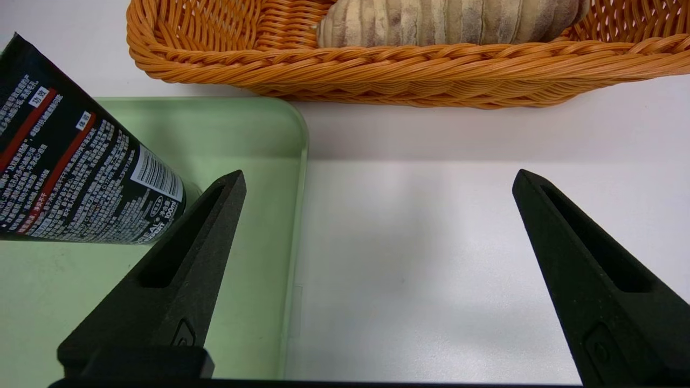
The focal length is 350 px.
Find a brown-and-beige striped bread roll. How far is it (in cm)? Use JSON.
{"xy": [367, 23], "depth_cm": 18.4}
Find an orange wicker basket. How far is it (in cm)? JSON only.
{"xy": [640, 28], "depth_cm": 19.0}
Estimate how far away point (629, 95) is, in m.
0.240
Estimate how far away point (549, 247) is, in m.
0.095
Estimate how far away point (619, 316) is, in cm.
6.8
